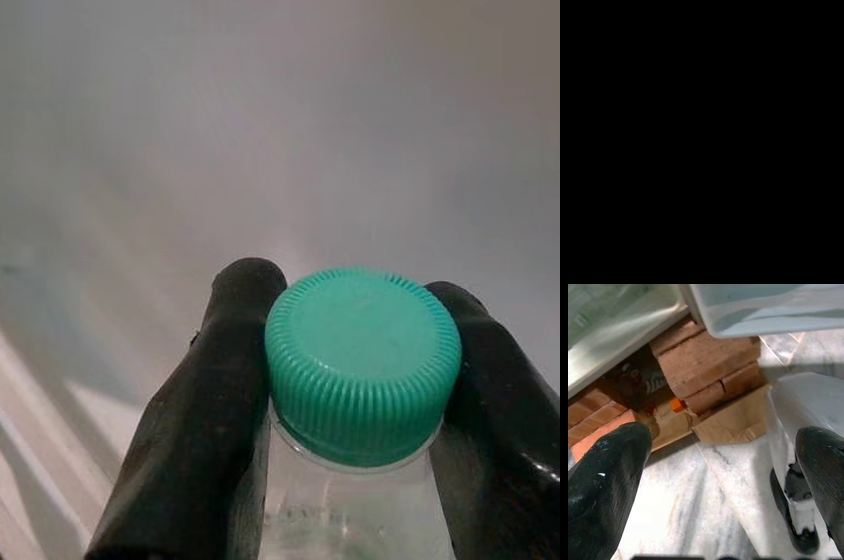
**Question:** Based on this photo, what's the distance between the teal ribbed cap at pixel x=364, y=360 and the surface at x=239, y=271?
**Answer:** around 3.2 centimetres

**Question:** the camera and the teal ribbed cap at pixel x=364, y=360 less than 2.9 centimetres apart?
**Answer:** no

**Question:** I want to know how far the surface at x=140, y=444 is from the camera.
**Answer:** around 6.0 centimetres

